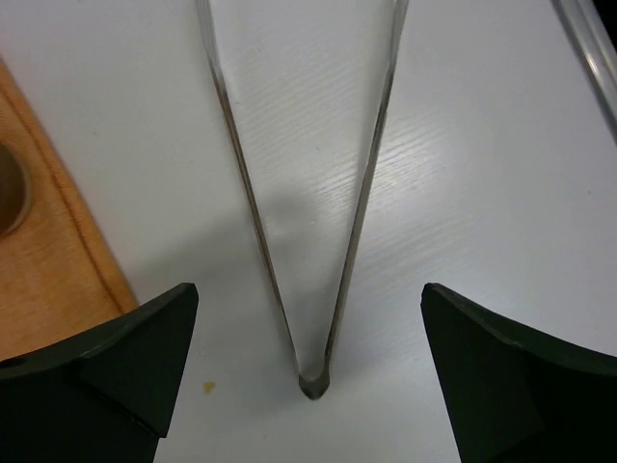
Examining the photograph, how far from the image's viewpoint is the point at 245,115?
9.91 inches

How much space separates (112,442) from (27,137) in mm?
231

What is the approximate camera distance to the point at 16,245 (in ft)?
0.80

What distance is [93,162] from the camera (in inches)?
9.81

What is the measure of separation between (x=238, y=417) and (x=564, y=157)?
28.9cm

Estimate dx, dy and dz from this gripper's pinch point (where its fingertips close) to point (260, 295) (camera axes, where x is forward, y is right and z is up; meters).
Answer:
(0.108, -0.034, -0.019)

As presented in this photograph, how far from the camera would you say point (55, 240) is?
9.50 inches

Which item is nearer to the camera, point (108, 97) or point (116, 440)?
point (116, 440)

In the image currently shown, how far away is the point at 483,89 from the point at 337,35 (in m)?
0.10

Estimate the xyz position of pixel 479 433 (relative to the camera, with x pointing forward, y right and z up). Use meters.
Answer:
(0.100, 0.044, -0.053)

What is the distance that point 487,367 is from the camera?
0.10m

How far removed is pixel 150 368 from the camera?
10.7 cm

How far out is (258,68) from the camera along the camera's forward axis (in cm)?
25.1

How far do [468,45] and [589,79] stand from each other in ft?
0.29

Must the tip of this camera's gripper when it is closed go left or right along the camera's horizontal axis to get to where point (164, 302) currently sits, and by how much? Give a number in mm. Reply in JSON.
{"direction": "left", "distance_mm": 45}

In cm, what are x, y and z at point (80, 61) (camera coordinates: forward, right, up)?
(24.6, -15.4, 11.5)

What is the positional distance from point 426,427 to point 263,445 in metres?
0.12

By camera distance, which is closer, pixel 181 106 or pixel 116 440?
pixel 116 440

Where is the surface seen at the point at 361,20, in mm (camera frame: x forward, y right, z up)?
(252, 30, 144)

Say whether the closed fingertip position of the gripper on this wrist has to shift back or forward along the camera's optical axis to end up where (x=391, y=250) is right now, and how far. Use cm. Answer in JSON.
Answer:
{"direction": "forward", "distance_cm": 11.0}

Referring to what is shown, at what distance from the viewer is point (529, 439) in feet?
0.25

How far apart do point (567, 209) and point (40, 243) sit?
35.6 cm

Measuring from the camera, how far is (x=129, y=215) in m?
0.25

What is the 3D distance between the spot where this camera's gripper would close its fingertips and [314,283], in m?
0.11
